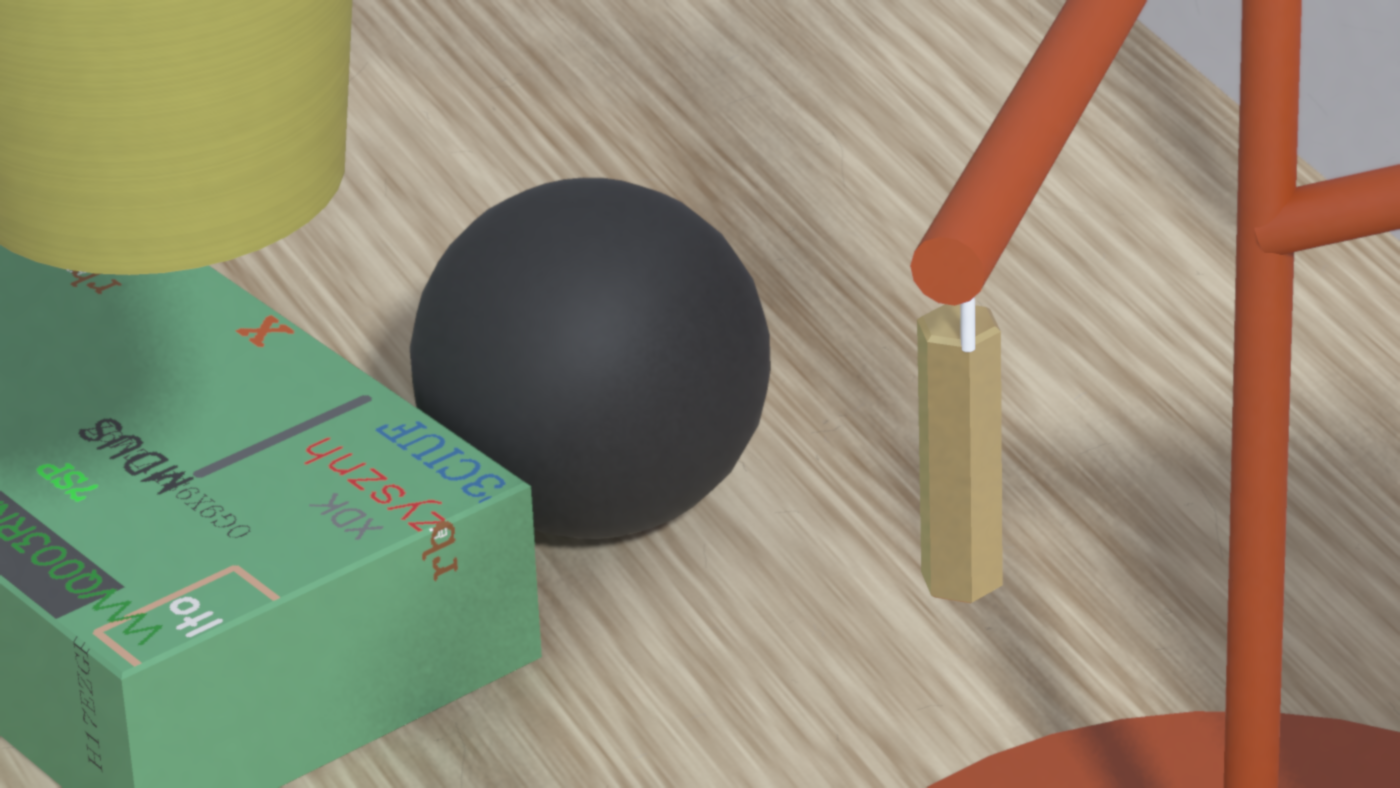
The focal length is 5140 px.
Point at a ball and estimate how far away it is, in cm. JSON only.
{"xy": [595, 352], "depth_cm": 91.7}
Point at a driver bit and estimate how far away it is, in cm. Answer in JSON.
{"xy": [960, 455], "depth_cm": 58.6}
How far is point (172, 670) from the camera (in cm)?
87.0
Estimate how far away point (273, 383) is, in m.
0.937
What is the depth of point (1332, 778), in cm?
86.7
